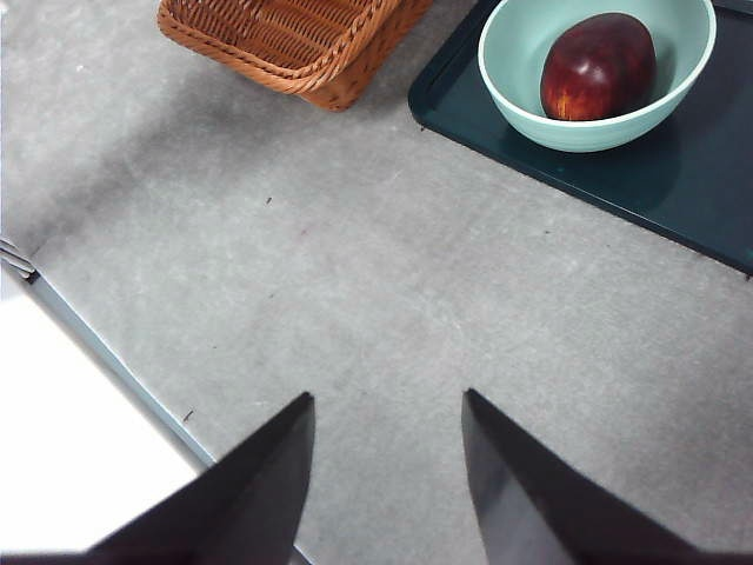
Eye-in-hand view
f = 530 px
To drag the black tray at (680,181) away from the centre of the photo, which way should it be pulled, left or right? right
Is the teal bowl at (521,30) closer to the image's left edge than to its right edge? no
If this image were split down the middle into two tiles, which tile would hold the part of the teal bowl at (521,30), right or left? right
